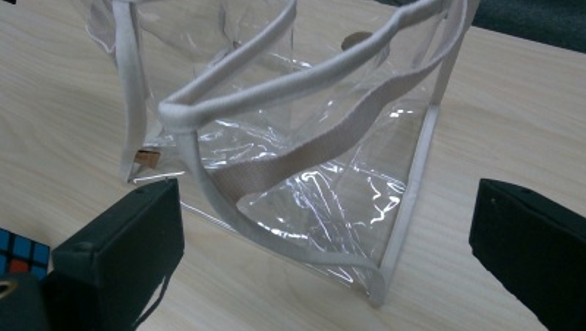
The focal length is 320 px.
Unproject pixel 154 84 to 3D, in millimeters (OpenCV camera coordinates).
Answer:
(-153, -90, 355)

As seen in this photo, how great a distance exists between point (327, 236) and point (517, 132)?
0.208m

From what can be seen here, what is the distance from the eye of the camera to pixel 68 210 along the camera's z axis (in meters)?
0.284

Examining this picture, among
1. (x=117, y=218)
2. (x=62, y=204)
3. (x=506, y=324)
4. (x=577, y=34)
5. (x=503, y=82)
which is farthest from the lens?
(x=577, y=34)

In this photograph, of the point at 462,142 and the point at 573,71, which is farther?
the point at 573,71

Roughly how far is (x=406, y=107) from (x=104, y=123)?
0.309 metres

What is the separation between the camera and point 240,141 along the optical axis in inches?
12.10

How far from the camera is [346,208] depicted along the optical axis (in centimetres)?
26.7

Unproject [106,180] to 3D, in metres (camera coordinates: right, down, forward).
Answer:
(-0.173, 0.014, 0.296)

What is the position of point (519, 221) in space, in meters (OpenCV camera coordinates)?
(0.052, 0.013, 0.072)

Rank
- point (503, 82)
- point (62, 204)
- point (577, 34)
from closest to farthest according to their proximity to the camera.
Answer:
point (62, 204)
point (503, 82)
point (577, 34)

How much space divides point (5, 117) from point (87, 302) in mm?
403

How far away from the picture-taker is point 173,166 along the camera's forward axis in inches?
11.74

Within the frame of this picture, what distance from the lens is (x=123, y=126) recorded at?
32.8 centimetres

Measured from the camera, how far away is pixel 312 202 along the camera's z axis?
272 mm

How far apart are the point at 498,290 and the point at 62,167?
0.391 meters

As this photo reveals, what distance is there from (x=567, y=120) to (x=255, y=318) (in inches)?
13.14

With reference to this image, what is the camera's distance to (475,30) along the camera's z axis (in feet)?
1.202

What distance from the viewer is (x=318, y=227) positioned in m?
0.261

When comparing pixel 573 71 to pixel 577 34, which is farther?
pixel 577 34

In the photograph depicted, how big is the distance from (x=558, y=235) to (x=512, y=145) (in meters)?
0.272

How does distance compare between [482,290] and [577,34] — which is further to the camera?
[577,34]

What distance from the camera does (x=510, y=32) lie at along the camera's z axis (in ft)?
4.235
